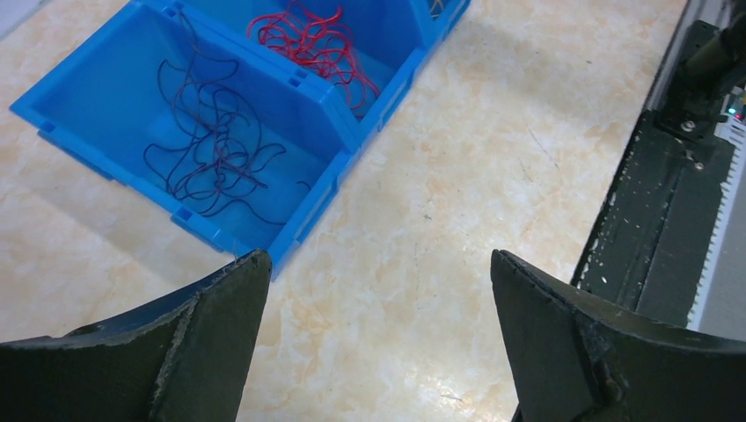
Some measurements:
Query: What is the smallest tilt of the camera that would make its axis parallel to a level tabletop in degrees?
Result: 71
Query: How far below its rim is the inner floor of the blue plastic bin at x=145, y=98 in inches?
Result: 4.2
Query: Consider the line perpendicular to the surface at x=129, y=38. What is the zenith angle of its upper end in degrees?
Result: 89
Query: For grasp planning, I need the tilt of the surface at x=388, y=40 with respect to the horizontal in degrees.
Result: 87
